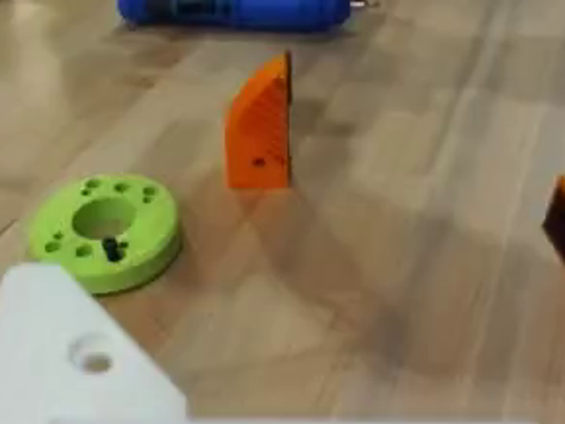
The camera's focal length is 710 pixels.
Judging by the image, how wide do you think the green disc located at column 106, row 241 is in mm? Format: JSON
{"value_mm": 85}
